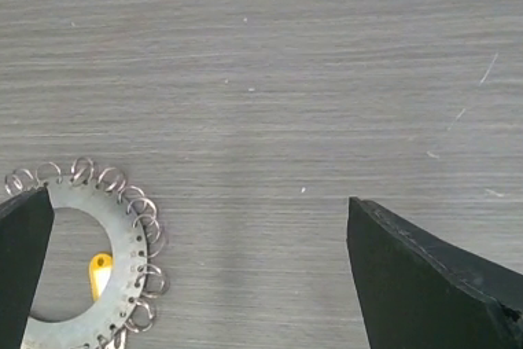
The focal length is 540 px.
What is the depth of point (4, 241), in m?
0.12
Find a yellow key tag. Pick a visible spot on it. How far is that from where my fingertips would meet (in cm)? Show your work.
Where the fingertips would meet: pixel (195, 211), depth ≈ 14.9 cm
Yellow key tag: pixel (100, 264), depth ≈ 40.1 cm
Ahead = object depth - fingertip depth = 40.1 - 14.9 = 25.2 cm
Right of the fingertips ≈ -7.5 cm
Down from the fingertips ≈ 7.0 cm
Straight-line distance = √(ahead² + right² + down²) = √(25.2² + (-7.5)² + 7.0²) = 27.2 cm
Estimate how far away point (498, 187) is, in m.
0.37
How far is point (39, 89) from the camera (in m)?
0.46
